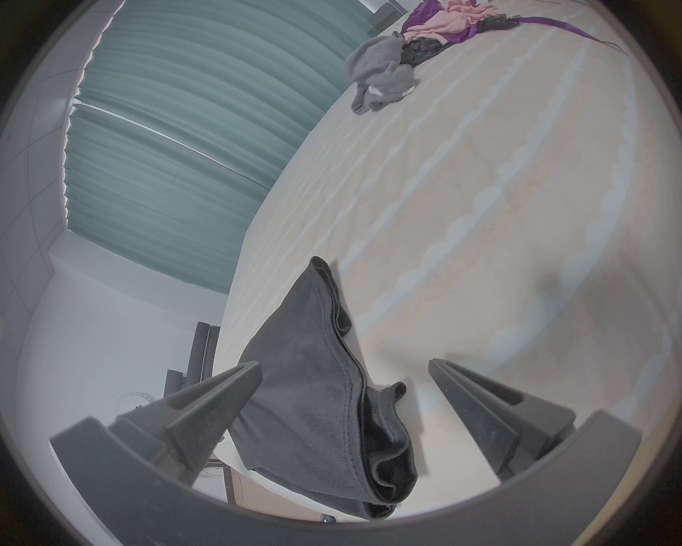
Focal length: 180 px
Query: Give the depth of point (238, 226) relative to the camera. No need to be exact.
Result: Relative to the camera, point (238, 226) sits at a depth of 165 centimeters.
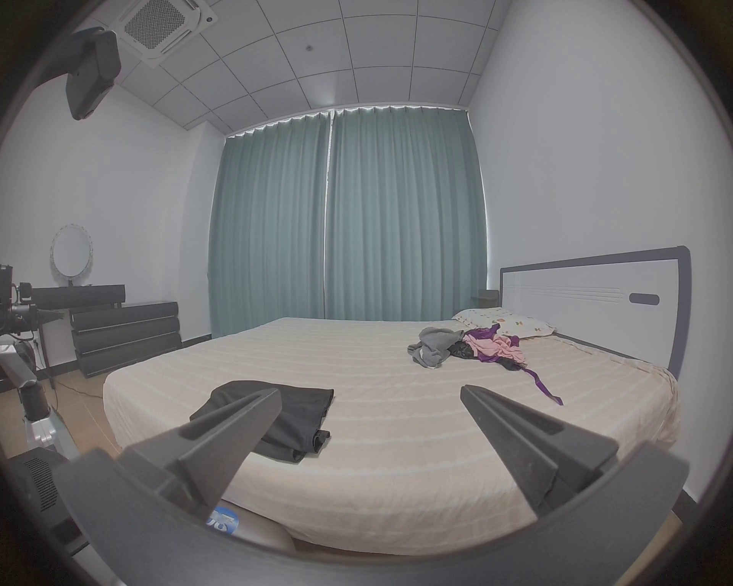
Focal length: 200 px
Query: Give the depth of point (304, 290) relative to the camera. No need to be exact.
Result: Relative to the camera, point (304, 290) sits at a depth of 203 centimeters.
